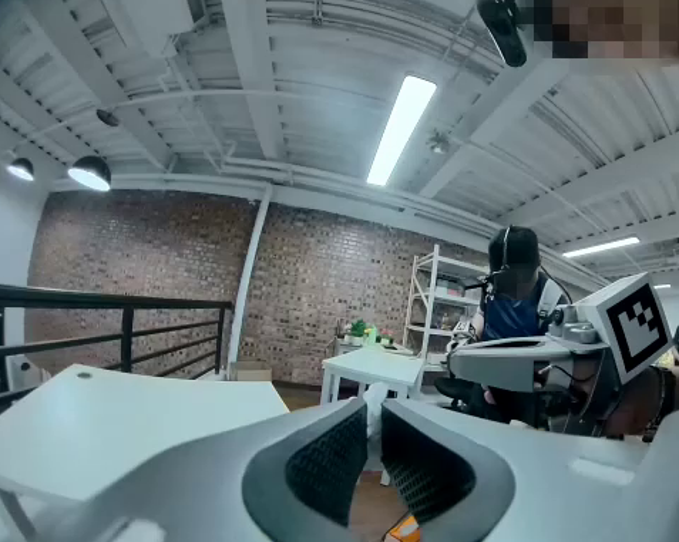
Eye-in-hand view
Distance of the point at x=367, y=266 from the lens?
9.1 feet.
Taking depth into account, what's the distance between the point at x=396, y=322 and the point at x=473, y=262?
5.2 feet.
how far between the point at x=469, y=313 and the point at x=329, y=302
6.7 feet.
